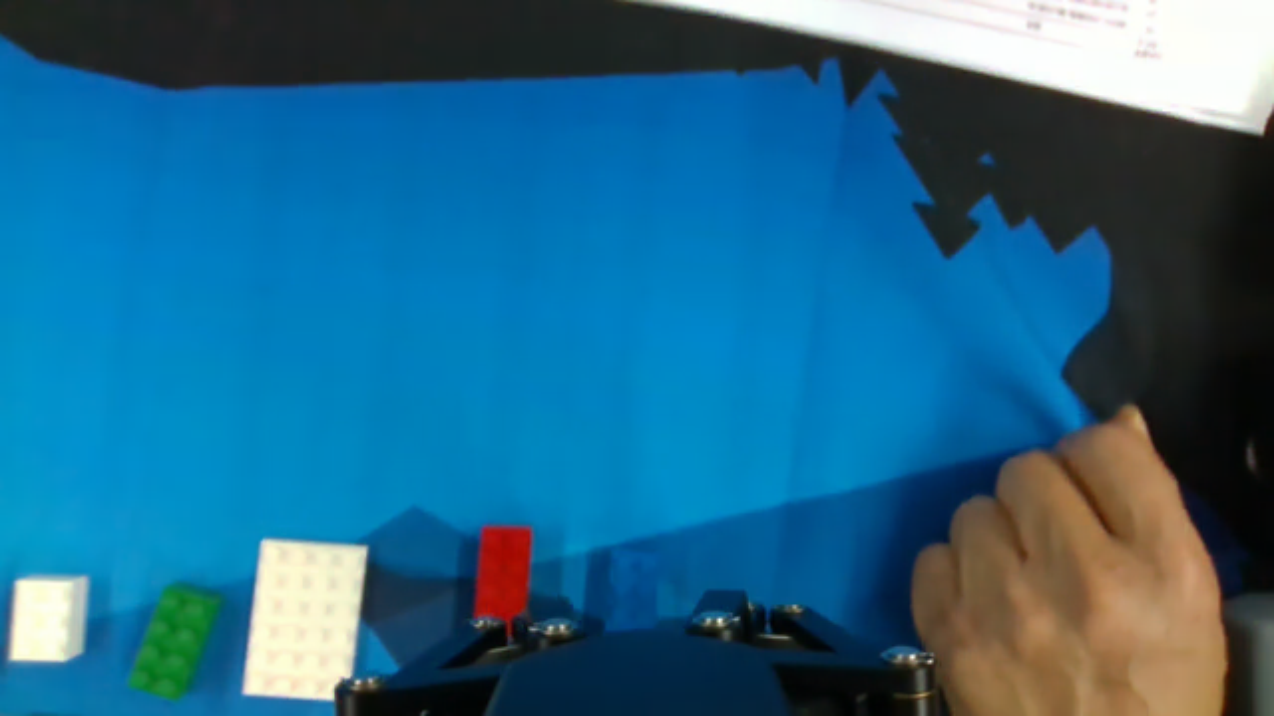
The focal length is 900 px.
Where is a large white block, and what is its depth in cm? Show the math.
Pixel: (305, 615)
Endpoints: (252, 614), (357, 626)
Size in pixels = √((357 - 252)² + (626 - 614)²) = 106 px
Actual size ≈ 3.2 cm
Distance = focal length × actual size / size in pixels = 900 × 3.2 / 106 = 27.2 cm
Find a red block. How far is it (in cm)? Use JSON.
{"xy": [500, 573], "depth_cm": 28.4}
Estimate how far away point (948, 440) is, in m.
0.311
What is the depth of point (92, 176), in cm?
28.7
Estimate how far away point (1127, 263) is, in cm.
32.0
